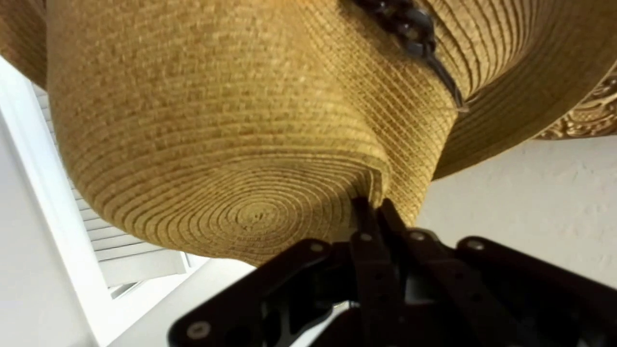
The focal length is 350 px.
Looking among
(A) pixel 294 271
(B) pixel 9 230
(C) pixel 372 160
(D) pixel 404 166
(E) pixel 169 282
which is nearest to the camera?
(A) pixel 294 271

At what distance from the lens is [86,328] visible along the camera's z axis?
3.152 feet

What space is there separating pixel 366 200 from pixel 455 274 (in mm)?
66

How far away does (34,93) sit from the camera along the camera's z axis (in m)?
0.856

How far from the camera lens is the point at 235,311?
9.0 centimetres

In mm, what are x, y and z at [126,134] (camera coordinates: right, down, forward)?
(-65, -14, 125)

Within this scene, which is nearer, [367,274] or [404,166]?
[367,274]

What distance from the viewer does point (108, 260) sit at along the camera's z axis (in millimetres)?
1023

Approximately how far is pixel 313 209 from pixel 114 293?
3.715 feet

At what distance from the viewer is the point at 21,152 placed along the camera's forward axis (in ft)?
2.695

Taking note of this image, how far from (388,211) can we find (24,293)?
101.4cm

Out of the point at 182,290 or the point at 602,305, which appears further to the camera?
the point at 182,290

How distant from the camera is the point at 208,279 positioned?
130.3cm

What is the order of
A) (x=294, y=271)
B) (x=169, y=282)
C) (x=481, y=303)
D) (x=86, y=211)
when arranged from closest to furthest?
(x=481, y=303), (x=294, y=271), (x=86, y=211), (x=169, y=282)

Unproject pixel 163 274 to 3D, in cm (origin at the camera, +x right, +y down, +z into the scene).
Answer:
(-43.9, 29.8, 105.3)

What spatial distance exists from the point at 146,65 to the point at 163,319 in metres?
1.199

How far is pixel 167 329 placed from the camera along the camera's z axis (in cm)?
110.8

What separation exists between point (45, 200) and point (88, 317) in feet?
1.116

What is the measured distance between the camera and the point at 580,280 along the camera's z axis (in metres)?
0.101

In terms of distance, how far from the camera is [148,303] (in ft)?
3.679

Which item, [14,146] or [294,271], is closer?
[294,271]

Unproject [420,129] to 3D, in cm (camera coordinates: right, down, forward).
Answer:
(5.2, -2.2, 16.9)
